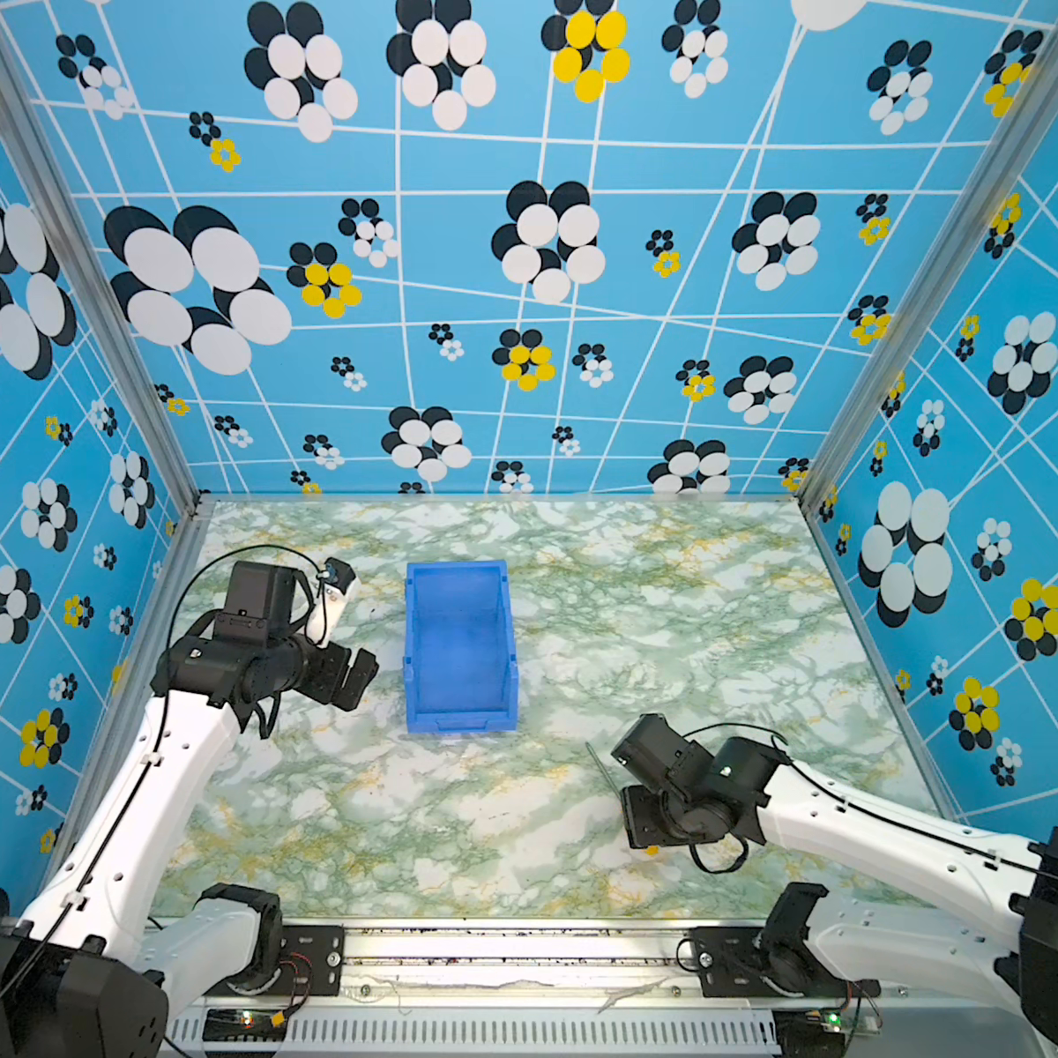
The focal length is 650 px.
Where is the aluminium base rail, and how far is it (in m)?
(423, 989), 0.735 m
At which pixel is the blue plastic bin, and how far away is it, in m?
(458, 641), 1.027 m
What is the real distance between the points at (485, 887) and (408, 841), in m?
0.112
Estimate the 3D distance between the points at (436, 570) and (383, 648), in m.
0.155
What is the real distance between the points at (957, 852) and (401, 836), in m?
0.596
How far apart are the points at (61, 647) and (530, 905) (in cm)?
71.4
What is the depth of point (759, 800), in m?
0.555
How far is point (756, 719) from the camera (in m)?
0.942
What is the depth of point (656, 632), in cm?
103.9
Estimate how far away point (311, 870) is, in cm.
81.9
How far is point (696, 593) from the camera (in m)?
1.089
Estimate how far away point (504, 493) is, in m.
1.264
